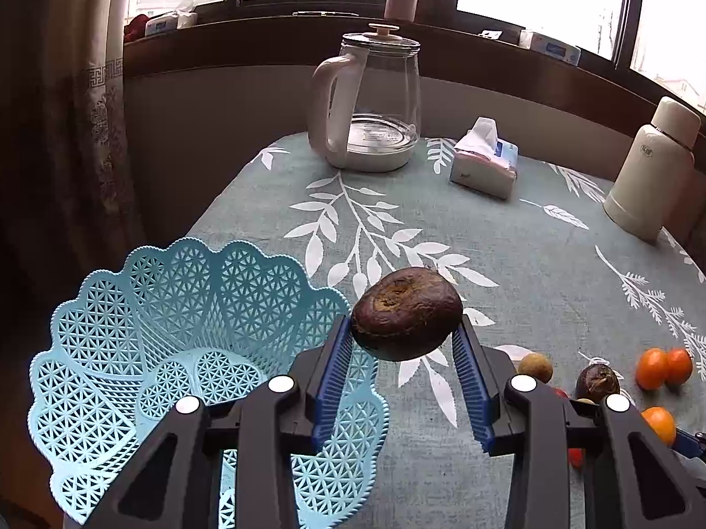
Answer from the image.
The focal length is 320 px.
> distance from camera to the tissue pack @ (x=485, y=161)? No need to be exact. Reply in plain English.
The range from the camera to the tissue pack @ (x=485, y=161) is 43 centimetres.
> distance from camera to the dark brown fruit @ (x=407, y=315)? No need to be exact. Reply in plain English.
The range from the camera to the dark brown fruit @ (x=407, y=315) is 10 centimetres.
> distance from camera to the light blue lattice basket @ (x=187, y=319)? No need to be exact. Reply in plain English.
The range from the camera to the light blue lattice basket @ (x=187, y=319) is 19 centimetres.
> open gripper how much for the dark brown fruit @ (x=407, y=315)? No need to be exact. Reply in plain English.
Edge to edge, the dark brown fruit @ (x=407, y=315) spans 4 centimetres.
